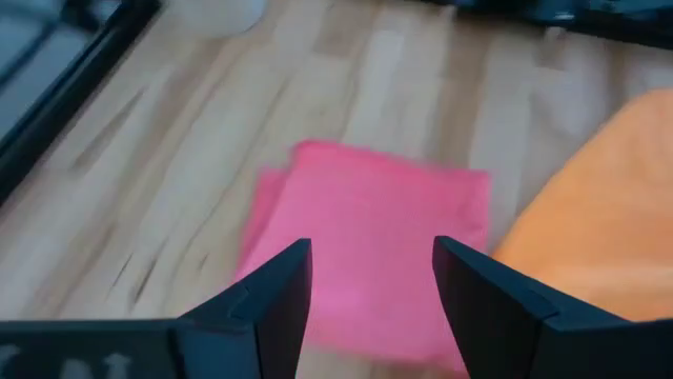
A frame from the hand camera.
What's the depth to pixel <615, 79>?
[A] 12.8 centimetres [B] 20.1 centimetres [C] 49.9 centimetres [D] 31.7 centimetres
[D]

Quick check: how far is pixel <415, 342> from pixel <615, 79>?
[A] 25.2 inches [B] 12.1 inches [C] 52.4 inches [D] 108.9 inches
[B]

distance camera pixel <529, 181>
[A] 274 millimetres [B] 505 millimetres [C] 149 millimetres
[A]

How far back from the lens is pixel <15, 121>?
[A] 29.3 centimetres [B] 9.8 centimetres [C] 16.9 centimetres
[A]

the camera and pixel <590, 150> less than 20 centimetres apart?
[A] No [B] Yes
[A]

